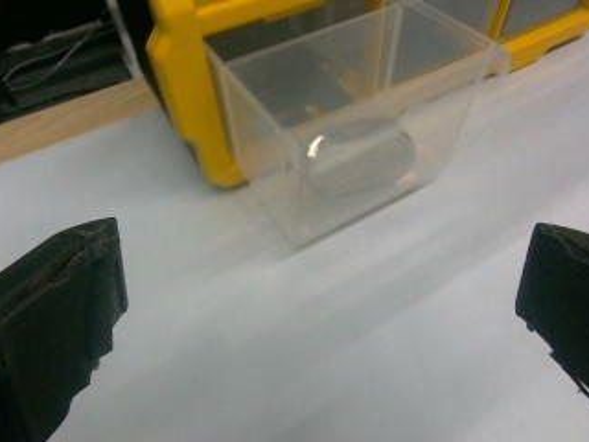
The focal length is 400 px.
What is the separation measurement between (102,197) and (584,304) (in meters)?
0.289

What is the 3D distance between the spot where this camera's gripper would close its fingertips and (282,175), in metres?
0.084

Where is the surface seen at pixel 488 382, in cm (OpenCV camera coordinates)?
(9.4, 7.8, 19.6)

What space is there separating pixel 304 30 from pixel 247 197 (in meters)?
0.112

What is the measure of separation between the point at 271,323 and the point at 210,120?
120 millimetres

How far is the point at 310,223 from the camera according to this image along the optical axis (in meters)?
0.229

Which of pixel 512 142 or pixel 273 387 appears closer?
pixel 273 387

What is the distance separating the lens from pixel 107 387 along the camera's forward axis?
203mm

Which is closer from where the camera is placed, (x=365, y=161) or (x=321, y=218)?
(x=365, y=161)

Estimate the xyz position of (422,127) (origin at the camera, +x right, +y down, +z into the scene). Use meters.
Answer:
(0.068, -0.050, 0.214)

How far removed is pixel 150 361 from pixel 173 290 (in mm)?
43

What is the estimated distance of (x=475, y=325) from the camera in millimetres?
214

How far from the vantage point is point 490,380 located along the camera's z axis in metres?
0.196

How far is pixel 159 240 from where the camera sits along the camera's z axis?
0.260 m

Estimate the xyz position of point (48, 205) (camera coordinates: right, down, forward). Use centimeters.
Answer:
(-18.0, -1.1, 28.5)

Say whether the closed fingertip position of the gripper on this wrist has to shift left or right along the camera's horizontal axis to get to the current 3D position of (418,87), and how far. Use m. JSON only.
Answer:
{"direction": "right", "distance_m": 0.047}

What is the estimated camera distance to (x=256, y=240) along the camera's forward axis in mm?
256

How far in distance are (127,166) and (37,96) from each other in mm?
1439

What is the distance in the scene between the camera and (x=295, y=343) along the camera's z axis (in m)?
0.213

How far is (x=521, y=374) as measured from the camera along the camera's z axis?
7.76 inches

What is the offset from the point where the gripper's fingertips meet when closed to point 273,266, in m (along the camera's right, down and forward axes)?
(-0.020, 0.020, 0.130)

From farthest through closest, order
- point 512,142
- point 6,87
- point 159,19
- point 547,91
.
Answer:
point 6,87
point 547,91
point 512,142
point 159,19

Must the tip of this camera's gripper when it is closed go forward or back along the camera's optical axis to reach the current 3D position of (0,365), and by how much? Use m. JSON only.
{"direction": "back", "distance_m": 0.060}

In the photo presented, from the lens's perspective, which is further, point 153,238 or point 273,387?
point 153,238

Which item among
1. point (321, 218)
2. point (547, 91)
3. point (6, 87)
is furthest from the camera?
point (6, 87)

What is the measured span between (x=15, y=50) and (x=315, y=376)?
199.8 cm

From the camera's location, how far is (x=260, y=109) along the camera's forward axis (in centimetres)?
16.8
